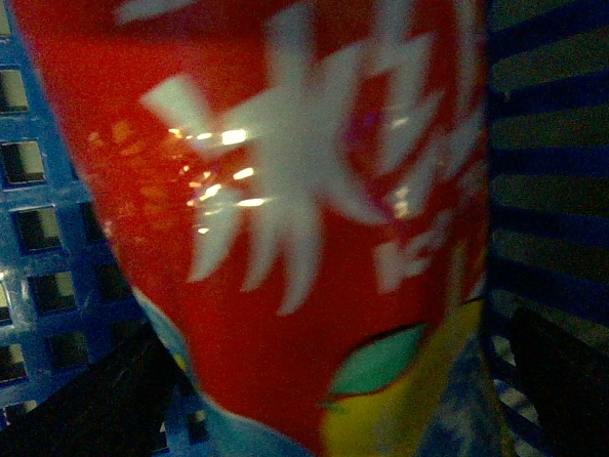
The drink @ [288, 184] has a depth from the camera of 6cm.
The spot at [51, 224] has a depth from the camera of 9cm.
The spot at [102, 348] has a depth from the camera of 9cm.
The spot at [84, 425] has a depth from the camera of 7cm.
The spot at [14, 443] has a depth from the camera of 6cm.
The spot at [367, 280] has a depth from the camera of 7cm.
